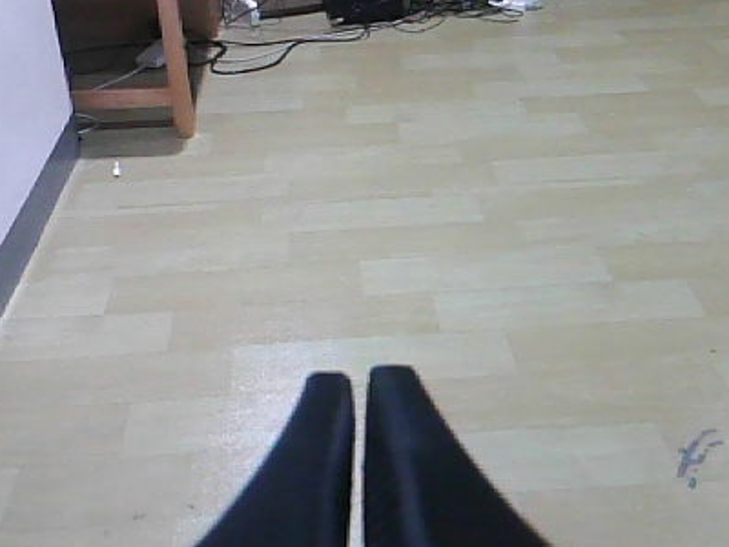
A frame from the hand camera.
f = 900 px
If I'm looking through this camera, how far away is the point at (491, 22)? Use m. Roughly 2.992 m
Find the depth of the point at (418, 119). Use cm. Roughly 236.0 cm
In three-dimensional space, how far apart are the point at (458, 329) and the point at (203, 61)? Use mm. Roughly 1535 mm
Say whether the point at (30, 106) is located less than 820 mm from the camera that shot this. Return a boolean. False
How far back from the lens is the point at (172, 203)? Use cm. Roughly 202.5 cm
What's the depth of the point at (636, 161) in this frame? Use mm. Roughly 2119 mm
